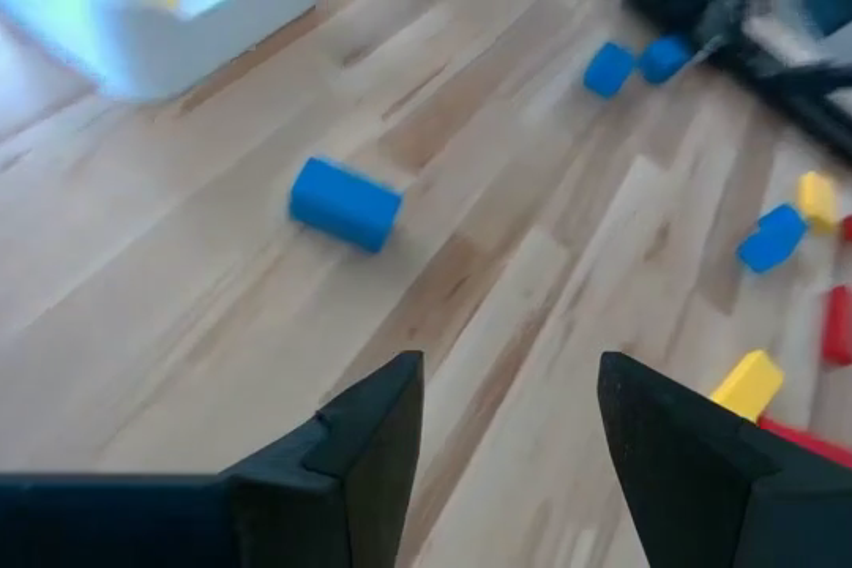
### In comparison with the white bin at (145, 48), is the small blue block at (612, 63) positioned left or right in the photo?
right

### Hey, can you tell me whether the small blue block at (612, 63) is closer to the camera or farther from it than the white bin at (145, 48)?
farther

